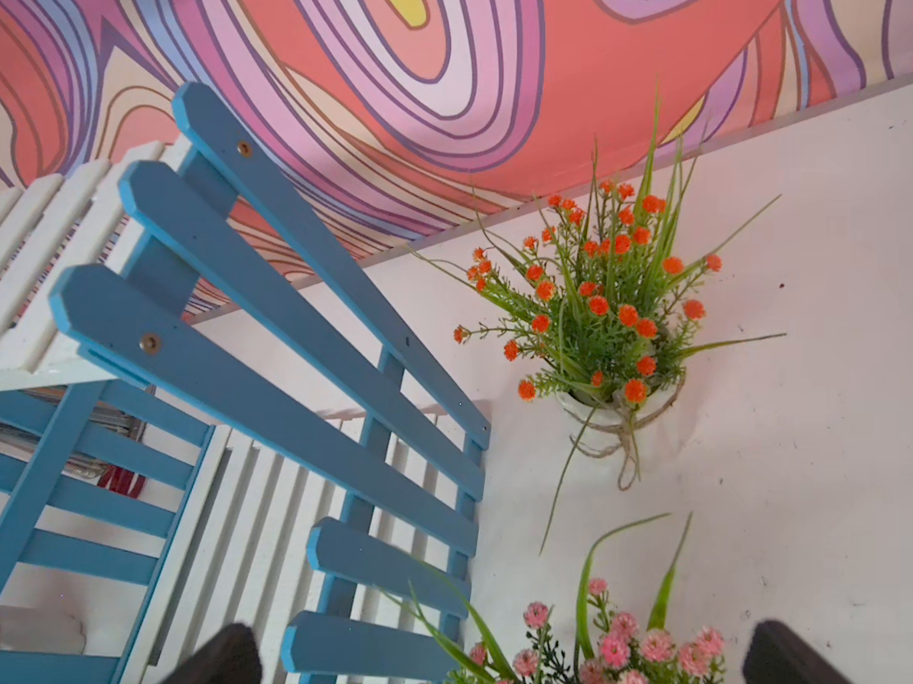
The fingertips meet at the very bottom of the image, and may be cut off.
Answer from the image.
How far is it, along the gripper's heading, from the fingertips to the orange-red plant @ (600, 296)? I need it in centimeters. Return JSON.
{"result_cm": 17.3}
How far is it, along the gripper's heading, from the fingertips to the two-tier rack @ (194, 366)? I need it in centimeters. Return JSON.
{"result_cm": 9.2}
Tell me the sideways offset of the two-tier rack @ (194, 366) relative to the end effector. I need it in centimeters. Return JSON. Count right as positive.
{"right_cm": -10.8}
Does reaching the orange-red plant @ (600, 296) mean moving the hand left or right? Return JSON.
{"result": "right"}
